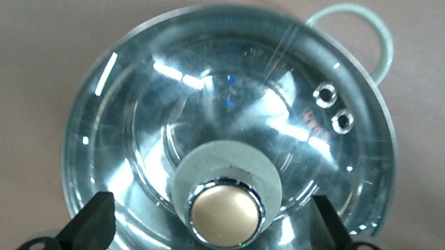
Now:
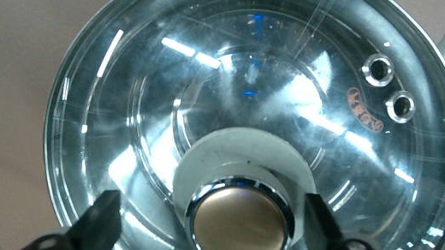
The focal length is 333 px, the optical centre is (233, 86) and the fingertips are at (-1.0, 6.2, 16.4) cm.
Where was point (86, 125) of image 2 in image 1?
[94, 139]
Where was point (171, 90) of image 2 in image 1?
[161, 108]
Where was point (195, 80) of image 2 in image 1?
[181, 98]
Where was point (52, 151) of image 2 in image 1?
[67, 162]
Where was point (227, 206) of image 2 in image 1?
[216, 200]
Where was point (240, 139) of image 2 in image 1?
[224, 150]
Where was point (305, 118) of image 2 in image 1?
[275, 129]
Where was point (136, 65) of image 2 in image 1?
[135, 88]
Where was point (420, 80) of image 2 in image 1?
[359, 99]
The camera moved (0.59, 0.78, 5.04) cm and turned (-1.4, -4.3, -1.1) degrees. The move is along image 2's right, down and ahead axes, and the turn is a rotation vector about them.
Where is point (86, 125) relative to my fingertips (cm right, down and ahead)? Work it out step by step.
Match in image 1: (94, 139)
Lens distortion: small
Without the rotation = (94, 139) rotated by (1.4, 4.3, 1.1) degrees = (122, 127)
Parallax in x = 122 - 86 = 36 px
Pixels from centre = 122 - 233 = -111 px
Depth = (focal length * move right - pixels from centre * move ahead) / parallax = (333 * 0.59 - (-111) * 5.04) / 36 = (196.47 - (-559.44)) / 36 = 755.91 / 36 = 21.0 cm
Right of the camera = (x - centre x) * depth / focal length = (86 - 233) * 21.0 / 333 = -9.3 cm
Down from the camera = (y - centre y) * depth / focal length = (125 - 86) * 21.0 / 333 = 2.5 cm
Offset = (right, down, depth) - fingertips = (-9.3, 2.5, 21.0) - (-1.0, 6.2, 16.4) = (-8.3, -3.7, 4.6) cm
Between the fingers? no
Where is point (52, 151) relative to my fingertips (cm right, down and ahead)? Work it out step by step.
Match in image 1: (67, 162)
Lens distortion: small
Without the rotation = (67, 162) rotated by (1.4, 4.3, 1.1) degrees = (97, 148)
Parallax in x = 97 - 52 = 45 px
Pixels from centre = 97 - 233 = -136 px
Depth = (focal length * move right - pixels from centre * move ahead) / parallax = (333 * 0.59 - (-136) * 5.04) / 45 = (196.47 - (-685.44)) / 45 = 881.91 / 45 = 19.6 cm
Right of the camera = (x - centre x) * depth / focal length = (52 - 233) * 19.6 / 333 = -10.7 cm
Down from the camera = (y - centre y) * depth / focal length = (151 - 86) * 19.6 / 333 = 3.8 cm
Offset = (right, down, depth) - fingertips = (-10.7, 3.8, 19.6) - (-1.0, 6.2, 16.4) = (-9.7, -2.4, 3.2) cm
Between the fingers? no
